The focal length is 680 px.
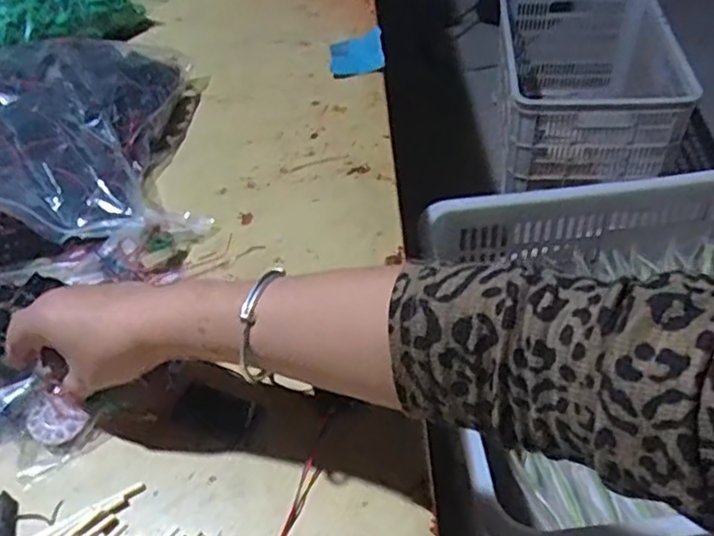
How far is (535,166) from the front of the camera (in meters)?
1.68

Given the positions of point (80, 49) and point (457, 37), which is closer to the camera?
point (80, 49)

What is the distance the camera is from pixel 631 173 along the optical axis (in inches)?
67.87

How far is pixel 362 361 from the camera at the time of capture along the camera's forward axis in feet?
1.15

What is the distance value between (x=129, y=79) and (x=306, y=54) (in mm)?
242

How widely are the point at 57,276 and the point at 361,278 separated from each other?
13.28 inches

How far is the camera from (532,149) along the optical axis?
167.5cm

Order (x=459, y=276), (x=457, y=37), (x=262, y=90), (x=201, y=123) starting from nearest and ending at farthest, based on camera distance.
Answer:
(x=459, y=276) < (x=201, y=123) < (x=262, y=90) < (x=457, y=37)

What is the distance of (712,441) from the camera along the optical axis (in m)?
0.24

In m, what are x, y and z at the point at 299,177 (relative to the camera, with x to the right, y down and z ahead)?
(-0.059, -0.094, 0.706)

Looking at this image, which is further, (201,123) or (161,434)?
(201,123)

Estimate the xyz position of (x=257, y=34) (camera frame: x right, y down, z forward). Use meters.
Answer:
(-0.139, -0.325, 0.943)

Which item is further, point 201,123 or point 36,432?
point 201,123

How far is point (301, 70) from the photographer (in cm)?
84.7

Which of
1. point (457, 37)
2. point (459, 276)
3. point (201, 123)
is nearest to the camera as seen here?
point (459, 276)

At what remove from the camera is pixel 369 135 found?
74.4 centimetres

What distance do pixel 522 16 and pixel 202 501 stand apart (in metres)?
1.98

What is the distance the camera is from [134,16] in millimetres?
950

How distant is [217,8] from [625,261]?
2.221ft

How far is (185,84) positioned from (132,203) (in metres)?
0.28

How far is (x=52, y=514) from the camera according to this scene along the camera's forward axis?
0.46 metres

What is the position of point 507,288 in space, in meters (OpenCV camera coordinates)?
(0.070, 0.010, 0.315)

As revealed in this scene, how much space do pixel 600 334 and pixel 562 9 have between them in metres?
1.98
